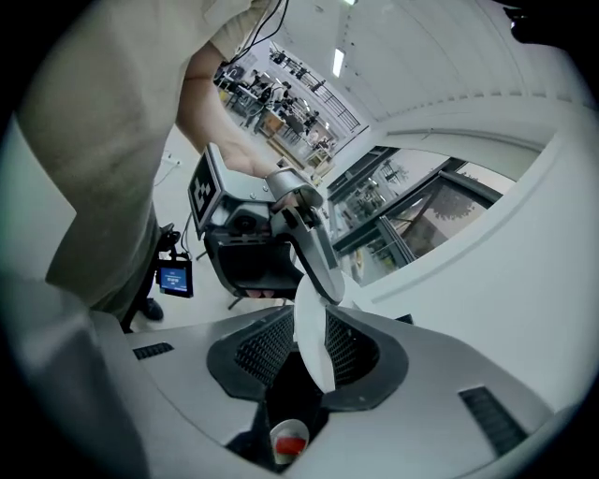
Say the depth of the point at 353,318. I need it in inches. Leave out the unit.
3.2
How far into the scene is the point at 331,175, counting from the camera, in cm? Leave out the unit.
355.7
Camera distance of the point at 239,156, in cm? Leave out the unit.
13.7
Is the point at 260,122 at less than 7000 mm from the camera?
yes
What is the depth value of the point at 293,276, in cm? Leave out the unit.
15.6
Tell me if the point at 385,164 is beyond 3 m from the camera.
no
